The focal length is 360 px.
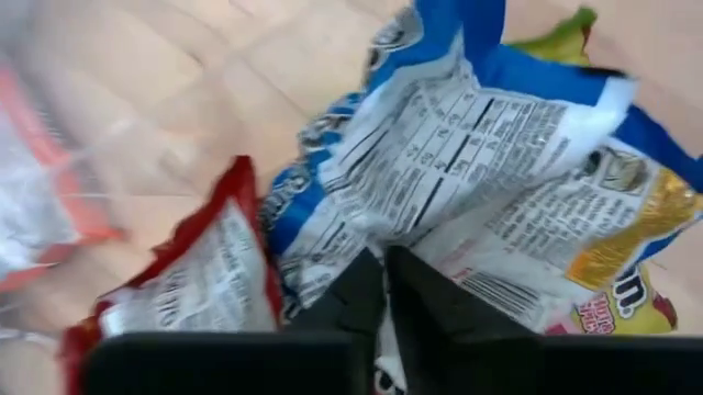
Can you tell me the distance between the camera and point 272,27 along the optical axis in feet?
0.622

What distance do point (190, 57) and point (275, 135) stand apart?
66mm

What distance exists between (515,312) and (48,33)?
0.283 meters

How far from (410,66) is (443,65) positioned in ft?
0.033

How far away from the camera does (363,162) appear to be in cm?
10.8

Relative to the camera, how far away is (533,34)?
17.0 centimetres

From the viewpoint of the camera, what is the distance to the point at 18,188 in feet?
0.618

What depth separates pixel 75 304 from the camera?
22.7 cm

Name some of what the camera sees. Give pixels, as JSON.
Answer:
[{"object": "yellow packet", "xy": [631, 296]}]

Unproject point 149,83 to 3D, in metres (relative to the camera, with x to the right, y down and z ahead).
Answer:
(-0.117, -0.067, 0.204)

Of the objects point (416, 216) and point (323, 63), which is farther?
point (323, 63)

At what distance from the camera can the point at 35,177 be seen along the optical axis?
190mm

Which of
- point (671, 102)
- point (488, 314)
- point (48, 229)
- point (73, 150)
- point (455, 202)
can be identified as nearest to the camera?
point (488, 314)

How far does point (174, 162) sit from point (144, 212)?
0.119 ft

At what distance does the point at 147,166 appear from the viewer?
20.9 centimetres

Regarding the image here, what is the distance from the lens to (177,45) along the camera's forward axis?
19.9 centimetres

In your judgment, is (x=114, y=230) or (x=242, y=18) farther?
(x=114, y=230)

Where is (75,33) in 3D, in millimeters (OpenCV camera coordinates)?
(-163, -98, 208)
